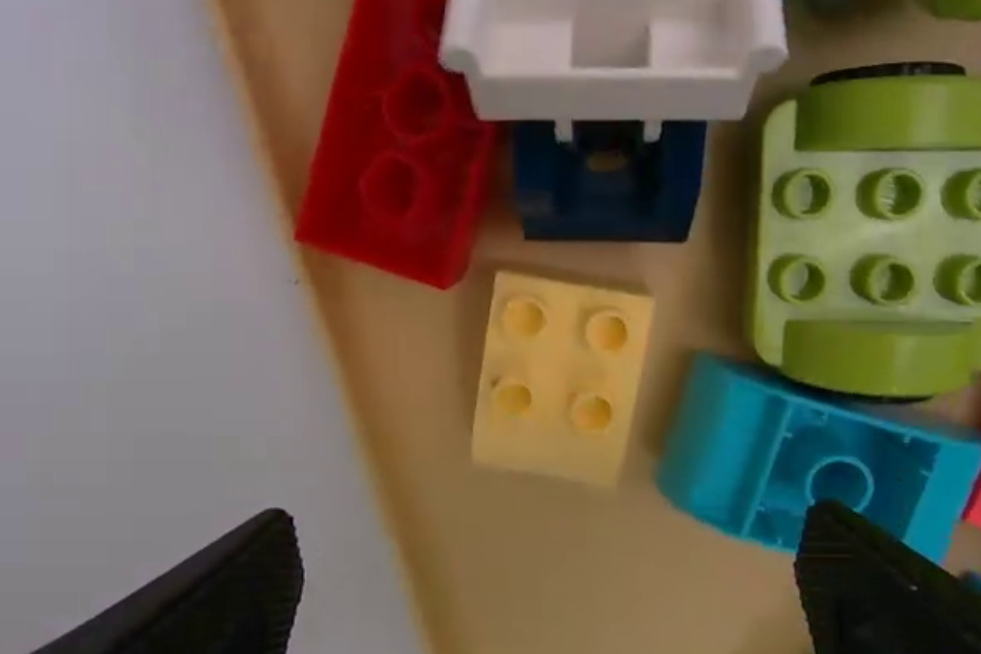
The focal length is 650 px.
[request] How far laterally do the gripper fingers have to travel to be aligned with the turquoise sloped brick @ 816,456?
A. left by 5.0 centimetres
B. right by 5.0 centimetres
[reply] B. right by 5.0 centimetres
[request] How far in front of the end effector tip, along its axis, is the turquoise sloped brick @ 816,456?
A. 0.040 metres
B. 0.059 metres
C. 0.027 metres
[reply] C. 0.027 metres
